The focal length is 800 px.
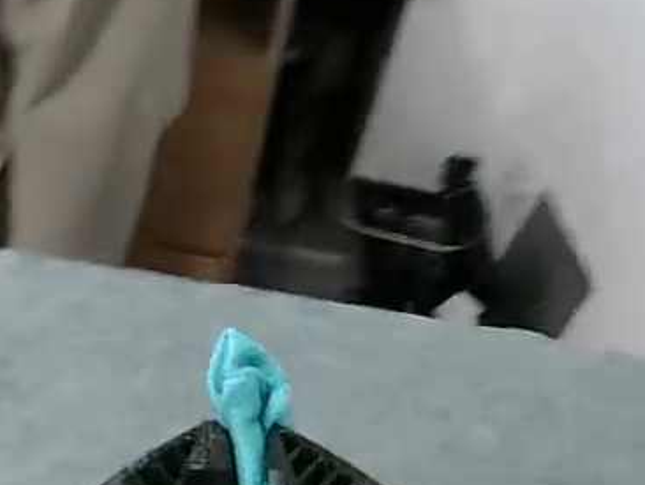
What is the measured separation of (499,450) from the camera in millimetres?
528

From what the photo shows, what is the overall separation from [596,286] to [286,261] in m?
0.632

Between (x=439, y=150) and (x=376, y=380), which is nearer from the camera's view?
(x=376, y=380)

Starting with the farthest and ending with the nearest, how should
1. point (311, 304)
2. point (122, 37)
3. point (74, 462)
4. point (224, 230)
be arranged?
point (224, 230), point (122, 37), point (311, 304), point (74, 462)

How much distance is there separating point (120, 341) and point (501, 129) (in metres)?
1.271

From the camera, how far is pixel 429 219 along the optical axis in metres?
1.701

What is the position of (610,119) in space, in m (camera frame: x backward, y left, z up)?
(-1.330, -0.456, 0.194)

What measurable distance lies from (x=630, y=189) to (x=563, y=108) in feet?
0.835

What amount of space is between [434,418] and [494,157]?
1.231 meters

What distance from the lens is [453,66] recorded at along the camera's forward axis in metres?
1.624

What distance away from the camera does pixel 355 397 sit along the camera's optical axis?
1.784 feet

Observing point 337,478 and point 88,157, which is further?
point 88,157

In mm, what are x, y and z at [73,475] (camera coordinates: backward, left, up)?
(-461, 148, -138)

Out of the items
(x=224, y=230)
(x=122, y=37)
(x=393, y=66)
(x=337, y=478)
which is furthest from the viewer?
(x=393, y=66)

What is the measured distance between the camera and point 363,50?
1.563 m

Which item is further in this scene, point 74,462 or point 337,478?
point 74,462

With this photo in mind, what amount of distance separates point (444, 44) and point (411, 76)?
85 mm

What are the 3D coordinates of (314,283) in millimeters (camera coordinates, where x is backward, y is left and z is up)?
(-1655, 16, -84)

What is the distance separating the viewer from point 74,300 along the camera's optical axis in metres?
0.569

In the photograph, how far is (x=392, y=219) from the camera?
1.691 metres

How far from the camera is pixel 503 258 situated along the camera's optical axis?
1.605 m

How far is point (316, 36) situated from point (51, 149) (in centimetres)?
83.6

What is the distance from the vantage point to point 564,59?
1463 millimetres
